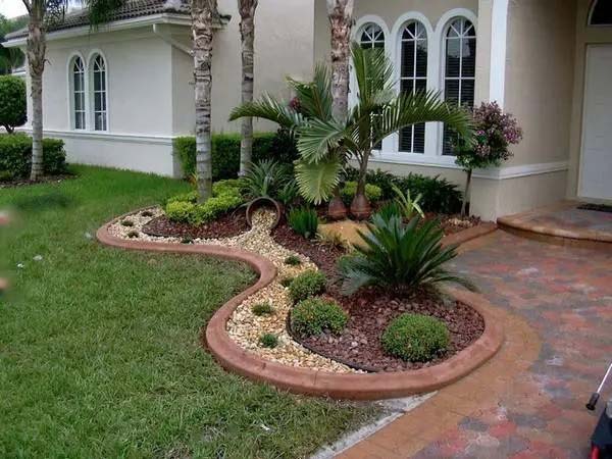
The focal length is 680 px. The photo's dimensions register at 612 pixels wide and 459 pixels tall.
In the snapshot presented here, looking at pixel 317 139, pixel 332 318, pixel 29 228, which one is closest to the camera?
pixel 29 228

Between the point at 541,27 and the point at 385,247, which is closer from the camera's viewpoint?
the point at 385,247

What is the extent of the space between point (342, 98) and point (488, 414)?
5.06 meters

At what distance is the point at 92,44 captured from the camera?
1582 centimetres

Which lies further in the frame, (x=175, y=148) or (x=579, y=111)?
(x=175, y=148)

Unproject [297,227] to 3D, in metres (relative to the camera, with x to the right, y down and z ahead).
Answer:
(-0.10, -0.02, 8.07)

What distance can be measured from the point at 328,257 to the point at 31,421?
4049 mm

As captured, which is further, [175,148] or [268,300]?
[175,148]

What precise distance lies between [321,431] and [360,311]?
179 cm

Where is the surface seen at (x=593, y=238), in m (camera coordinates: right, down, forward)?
(3.54, 0.11, 8.37)

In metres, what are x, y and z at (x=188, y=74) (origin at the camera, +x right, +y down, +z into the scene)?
(-2.41, -3.16, 13.90)

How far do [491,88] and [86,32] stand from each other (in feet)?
33.5

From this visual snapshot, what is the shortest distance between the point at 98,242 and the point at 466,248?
450cm

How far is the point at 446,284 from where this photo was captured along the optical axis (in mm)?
6805

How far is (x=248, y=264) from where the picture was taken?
7.17m

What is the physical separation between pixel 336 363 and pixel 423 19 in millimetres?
7487

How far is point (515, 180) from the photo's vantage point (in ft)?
31.6

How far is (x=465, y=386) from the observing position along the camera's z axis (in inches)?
181

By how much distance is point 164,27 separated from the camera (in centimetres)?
1334

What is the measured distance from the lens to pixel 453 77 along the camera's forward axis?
10.6m

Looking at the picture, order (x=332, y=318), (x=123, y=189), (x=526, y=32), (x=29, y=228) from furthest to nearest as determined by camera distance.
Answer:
(x=123, y=189) > (x=526, y=32) > (x=332, y=318) > (x=29, y=228)

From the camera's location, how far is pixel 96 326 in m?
5.39

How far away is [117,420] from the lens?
154 inches
